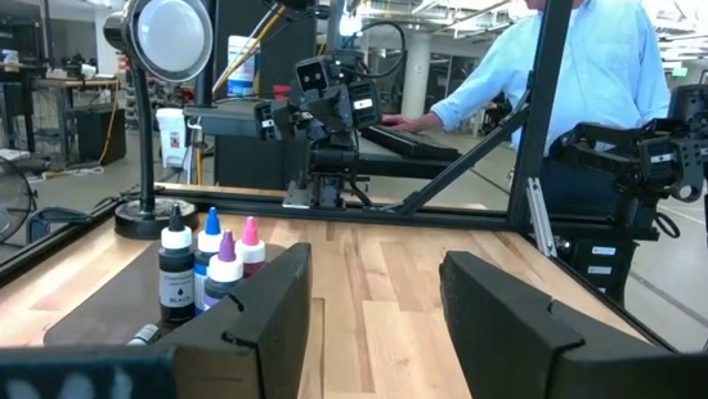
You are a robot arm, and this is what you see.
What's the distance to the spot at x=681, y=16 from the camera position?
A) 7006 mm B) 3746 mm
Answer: B) 3746 mm
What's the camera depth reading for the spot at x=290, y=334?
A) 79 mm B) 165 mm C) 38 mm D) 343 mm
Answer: A) 79 mm
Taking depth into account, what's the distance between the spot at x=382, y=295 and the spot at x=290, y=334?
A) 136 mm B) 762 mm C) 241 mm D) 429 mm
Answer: D) 429 mm
